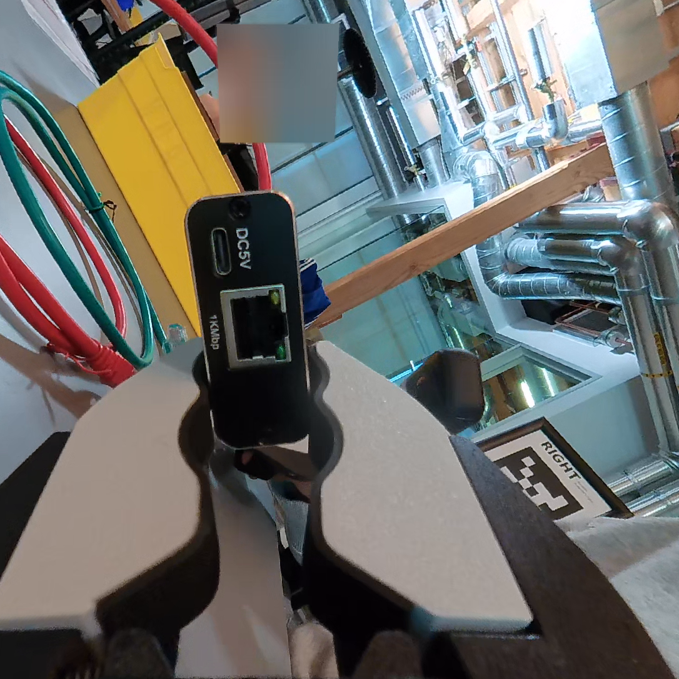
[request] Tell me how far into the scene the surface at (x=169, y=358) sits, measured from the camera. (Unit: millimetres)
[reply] 110 mm
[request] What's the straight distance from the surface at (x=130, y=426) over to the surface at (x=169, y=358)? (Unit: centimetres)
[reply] 2.5 cm
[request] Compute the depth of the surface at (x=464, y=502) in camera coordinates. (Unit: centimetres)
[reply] 8.0 cm
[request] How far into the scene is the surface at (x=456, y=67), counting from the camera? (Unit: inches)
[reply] 195.9 in
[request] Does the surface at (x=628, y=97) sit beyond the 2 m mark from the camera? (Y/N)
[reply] Y
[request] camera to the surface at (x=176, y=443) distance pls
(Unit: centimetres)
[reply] 8.5 cm
